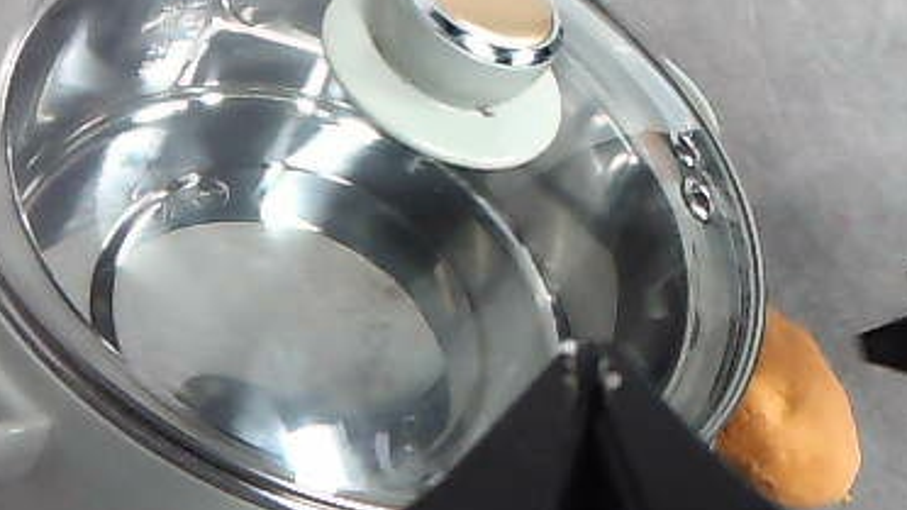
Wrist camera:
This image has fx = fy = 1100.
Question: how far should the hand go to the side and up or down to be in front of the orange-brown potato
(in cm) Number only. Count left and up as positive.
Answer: [-7.7, -17.5]

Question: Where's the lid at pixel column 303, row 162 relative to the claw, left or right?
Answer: left

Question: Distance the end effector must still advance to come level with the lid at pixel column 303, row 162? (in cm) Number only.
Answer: 26.3

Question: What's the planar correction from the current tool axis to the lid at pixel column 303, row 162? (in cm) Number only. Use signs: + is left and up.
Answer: [10.4, -7.1]

